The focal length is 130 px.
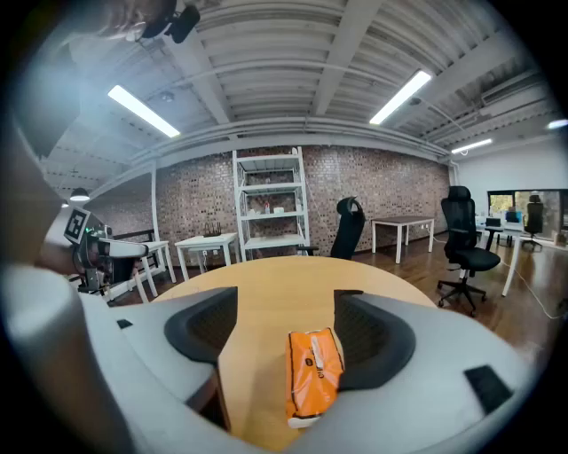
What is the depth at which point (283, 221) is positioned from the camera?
2.49 meters

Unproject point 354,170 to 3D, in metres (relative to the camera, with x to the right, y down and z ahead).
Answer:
(1.479, -1.131, 2.502)

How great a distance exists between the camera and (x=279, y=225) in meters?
2.50

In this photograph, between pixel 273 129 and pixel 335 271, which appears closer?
pixel 335 271

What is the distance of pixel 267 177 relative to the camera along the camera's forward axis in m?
2.41

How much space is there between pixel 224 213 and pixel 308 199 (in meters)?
1.61

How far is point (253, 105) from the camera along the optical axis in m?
1.79

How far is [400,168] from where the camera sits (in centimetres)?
255.5

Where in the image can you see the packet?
(313, 371)

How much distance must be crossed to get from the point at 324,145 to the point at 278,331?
9.740 ft

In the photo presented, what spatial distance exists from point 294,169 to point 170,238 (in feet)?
9.76

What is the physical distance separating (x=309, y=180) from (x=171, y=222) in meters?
3.01

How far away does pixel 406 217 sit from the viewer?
2289mm

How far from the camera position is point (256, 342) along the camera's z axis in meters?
0.27

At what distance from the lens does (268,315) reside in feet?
1.22

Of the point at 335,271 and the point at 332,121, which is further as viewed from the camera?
the point at 332,121

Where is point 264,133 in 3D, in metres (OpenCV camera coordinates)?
(-0.362, -1.780, 2.307)
